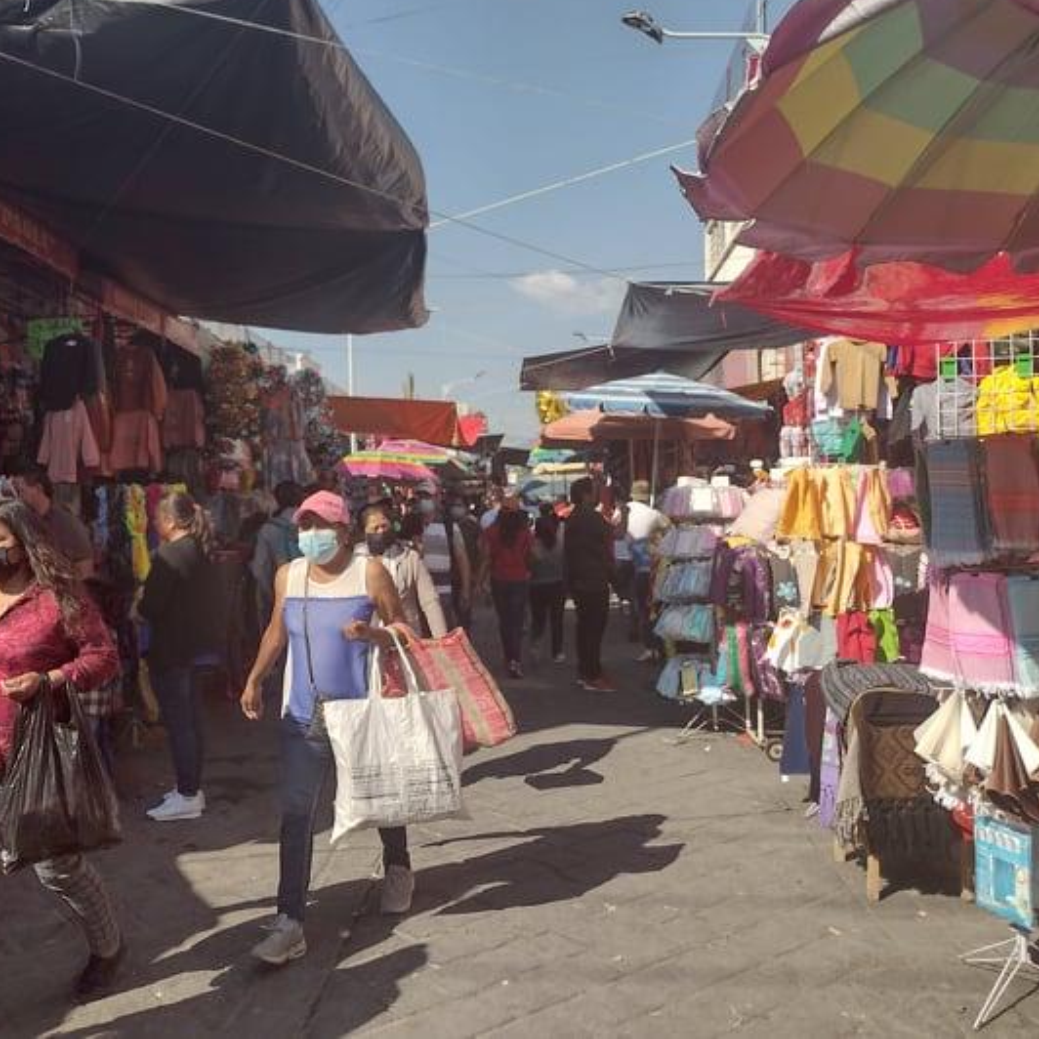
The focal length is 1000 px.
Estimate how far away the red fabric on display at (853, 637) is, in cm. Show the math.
Edges: (855, 610), (855, 663)
Physical size ≈ 30.8 cm
Apparent size = 663 - 610 = 53 px
Depth = focal length × physical size / apparent size = 1000 × 30.8 / 53 = 581.1 cm
